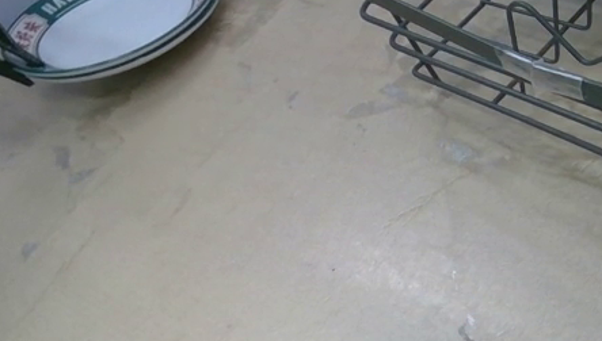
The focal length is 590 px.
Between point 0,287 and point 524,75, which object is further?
point 0,287

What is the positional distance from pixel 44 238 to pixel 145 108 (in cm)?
13.3

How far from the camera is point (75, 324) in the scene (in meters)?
0.390

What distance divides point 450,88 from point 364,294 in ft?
0.468

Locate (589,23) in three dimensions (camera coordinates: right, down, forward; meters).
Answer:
(0.176, -0.089, 0.352)

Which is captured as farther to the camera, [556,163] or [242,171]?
[242,171]

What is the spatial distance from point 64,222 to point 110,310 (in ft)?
0.359

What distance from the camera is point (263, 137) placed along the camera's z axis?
0.425 m

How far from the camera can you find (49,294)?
0.418m

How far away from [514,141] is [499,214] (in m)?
0.049

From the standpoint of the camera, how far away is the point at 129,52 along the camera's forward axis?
500 millimetres

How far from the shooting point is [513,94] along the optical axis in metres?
0.320

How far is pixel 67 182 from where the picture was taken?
19.45 inches

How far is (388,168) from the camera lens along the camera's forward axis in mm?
359

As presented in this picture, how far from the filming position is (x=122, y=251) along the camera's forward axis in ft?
1.359

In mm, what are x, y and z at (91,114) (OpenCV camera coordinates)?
(-185, -49, 541)

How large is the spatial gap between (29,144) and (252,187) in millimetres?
269

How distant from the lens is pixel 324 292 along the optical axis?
323 mm

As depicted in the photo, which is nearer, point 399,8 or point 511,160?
point 399,8

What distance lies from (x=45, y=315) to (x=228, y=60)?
243 mm

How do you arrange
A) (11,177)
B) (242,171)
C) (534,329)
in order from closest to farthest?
(534,329) < (242,171) < (11,177)

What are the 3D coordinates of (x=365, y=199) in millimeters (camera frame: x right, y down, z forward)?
(39, 18, 352)

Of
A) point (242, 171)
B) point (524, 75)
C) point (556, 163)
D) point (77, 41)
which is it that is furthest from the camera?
point (77, 41)
